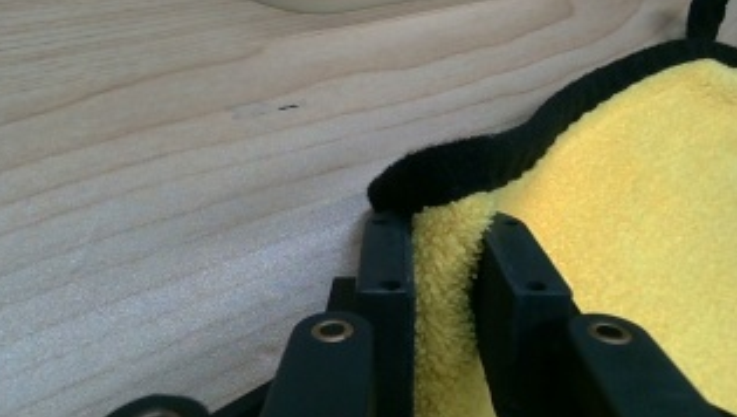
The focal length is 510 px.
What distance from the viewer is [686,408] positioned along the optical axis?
0.174ft

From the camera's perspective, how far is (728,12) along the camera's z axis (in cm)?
23.6

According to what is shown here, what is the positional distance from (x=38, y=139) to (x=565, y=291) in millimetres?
109

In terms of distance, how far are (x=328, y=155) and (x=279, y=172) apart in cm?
1.4

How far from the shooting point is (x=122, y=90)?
0.123 metres

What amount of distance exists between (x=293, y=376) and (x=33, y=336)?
0.191ft

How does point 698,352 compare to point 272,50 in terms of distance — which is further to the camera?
point 272,50

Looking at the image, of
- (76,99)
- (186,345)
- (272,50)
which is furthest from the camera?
(272,50)

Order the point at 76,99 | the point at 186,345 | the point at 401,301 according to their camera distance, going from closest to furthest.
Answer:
the point at 401,301
the point at 186,345
the point at 76,99

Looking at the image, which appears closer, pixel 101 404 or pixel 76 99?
pixel 101 404

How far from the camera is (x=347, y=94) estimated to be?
141mm

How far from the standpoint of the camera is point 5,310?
0.092 m

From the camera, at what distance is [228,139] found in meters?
0.123

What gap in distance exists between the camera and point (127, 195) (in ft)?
0.358

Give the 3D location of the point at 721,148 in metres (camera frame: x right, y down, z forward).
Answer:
(0.114, -0.019, 0.159)

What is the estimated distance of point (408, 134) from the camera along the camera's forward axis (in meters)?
0.139

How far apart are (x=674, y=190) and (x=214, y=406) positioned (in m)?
0.130

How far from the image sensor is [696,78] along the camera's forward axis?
170 mm

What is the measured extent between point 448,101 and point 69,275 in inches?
4.15

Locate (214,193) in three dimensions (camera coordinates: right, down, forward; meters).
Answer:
(-0.034, -0.003, 0.115)

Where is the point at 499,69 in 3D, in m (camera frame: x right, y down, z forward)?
(0.043, -0.045, 0.165)

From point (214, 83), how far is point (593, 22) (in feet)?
0.488

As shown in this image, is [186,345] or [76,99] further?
[76,99]
